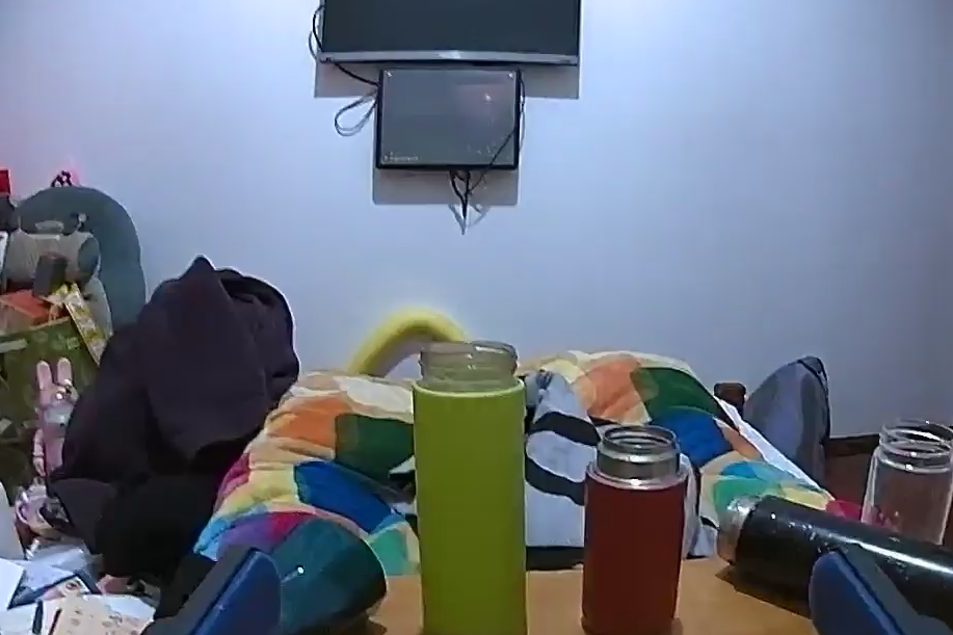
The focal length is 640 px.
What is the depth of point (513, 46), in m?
1.653
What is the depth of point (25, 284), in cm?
134.3
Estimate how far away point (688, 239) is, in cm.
194.3
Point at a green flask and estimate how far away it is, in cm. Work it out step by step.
Pixel: (469, 393)
Endpoints: (417, 500), (523, 499)
Apparent size = √((523 − 417)² + (500 − 499)²) = 106 px
Real size ≈ 5.9 cm
Depth = focal length × real size / apparent size = 640 × 5.9 / 106 = 35.6 cm
